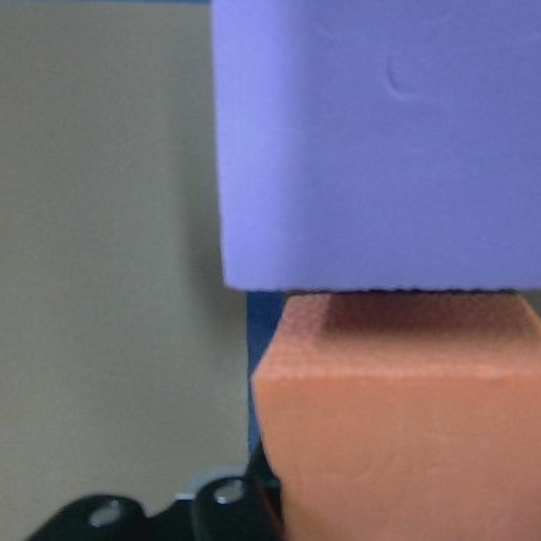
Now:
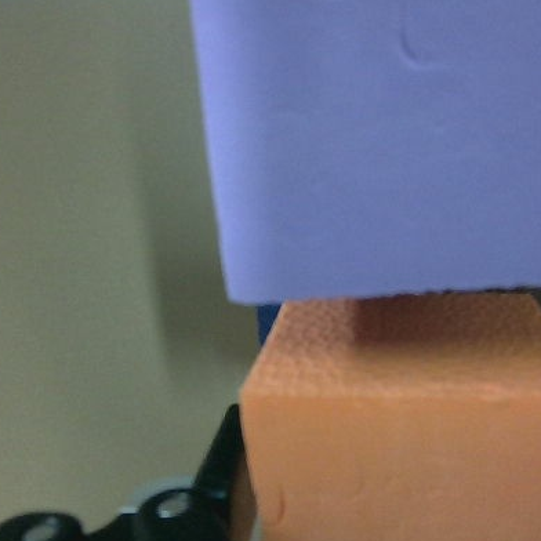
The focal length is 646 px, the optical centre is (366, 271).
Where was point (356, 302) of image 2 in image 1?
[341, 297]
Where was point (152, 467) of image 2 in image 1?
[141, 438]
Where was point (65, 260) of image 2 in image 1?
[74, 242]
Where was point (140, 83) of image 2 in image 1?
[154, 86]
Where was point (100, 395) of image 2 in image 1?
[97, 369]
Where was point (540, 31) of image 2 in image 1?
[504, 74]
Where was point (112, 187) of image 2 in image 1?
[122, 178]
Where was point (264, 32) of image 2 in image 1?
[272, 60]
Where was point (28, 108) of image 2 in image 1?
[50, 102]
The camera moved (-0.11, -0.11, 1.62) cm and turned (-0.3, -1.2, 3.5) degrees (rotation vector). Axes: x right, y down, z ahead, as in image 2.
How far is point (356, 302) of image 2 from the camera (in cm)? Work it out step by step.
Match in image 1: (341, 297)
Lens distortion: small
Without the rotation = (341, 297) rotated by (0.3, 1.2, -3.5) degrees = (356, 295)
Shift in y = 295 − 302 = -7 px, too small to triangulate
Depth ≈ 13.6 cm
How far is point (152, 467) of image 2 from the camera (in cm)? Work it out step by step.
Match in image 1: (141, 438)
Lens distortion: small
Without the rotation = (141, 438) rotated by (0.3, 1.2, -3.5) degrees = (167, 446)
Shift in y = 446 − 467 = -21 px
Pixels from centre = 446 − 271 = 175 px
Depth = (focal length × move down − pixels from centre × move ahead) / shift = (646 × (-0.11) − 175 × 1.62) / (-21) = (-71.06 − 283.5) / (-21) = -354.56 / (-21) = 16.9 cm
